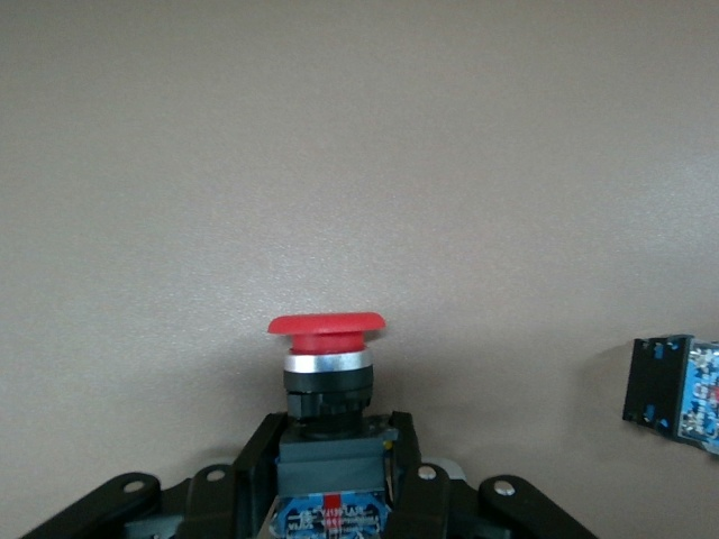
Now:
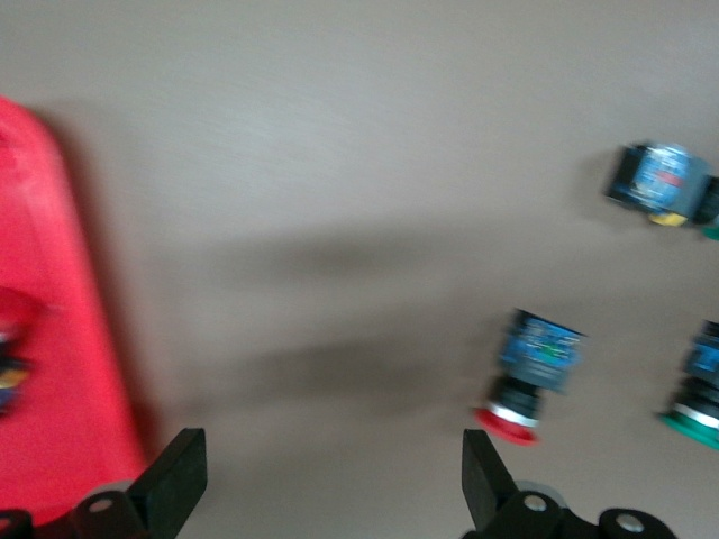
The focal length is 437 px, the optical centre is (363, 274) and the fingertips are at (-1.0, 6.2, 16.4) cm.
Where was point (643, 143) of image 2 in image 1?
[668, 339]
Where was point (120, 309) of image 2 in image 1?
out of view
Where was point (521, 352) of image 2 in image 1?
out of view
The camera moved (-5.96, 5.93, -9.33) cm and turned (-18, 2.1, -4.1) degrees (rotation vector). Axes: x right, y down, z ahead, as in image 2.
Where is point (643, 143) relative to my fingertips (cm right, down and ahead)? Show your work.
In image 1: (668, 339)
Lens distortion: small
Corrected for the turn = (668, 339) rotated by (18, -2.1, 4.1) degrees = (643, 221)
Disparity in y = 221 - 143 = 78 px
Pixels from centre = 221 - 274 = -53 px
Depth = (focal length * move down - pixels from centre * move ahead) / disparity = (437 * 5.93 - (-53) * (-9.33)) / 78 = (2591.41 - 494.49) / 78 = 2096.92 / 78 = 26.9 cm
Right of the camera ≈ 17.5 cm
Down from the camera ≈ -8.2 cm
Offset = (right, down, depth) - fingertips = (17.5, -8.2, 26.9) - (-1.0, 6.2, 16.4) = (18.5, -14.4, 10.5) cm
Would the fingertips close on that exact spot? no
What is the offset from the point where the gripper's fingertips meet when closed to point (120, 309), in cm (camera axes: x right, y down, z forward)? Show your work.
In image 1: out of view, so can't triangulate
Depth ≈ 25.9 cm
Right of the camera = (x - centre x) * depth / focal length = (120 - 363) * 25.9 / 437 = -14.4 cm
Down from the camera = (y - centre y) * depth / focal length = (309 - 274) * 25.9 / 437 = 2.1 cm
Offset = (right, down, depth) - fingertips = (-14.4, 2.1, 25.9) - (-1.0, 6.2, 16.4) = (-13.4, -4.1, 9.5) cm
Would the fingertips close on that exact spot? no
